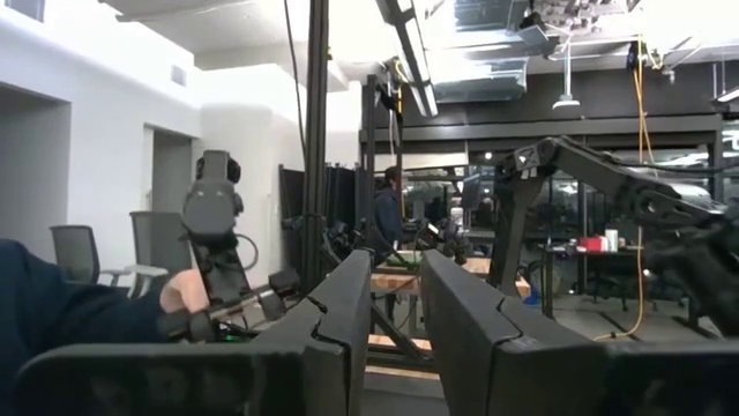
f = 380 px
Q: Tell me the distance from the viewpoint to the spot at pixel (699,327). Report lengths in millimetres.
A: Approx. 3298 millimetres
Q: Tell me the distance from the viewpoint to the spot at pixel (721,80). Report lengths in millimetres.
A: Approx. 3960 millimetres
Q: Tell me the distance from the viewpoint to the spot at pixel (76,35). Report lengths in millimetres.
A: Approx. 3222 millimetres
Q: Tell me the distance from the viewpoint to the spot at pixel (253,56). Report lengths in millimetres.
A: Approx. 4111 millimetres
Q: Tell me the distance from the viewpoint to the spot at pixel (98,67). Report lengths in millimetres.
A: Approx. 3387 millimetres
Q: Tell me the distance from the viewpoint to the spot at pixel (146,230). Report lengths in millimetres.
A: Approx. 2339 millimetres
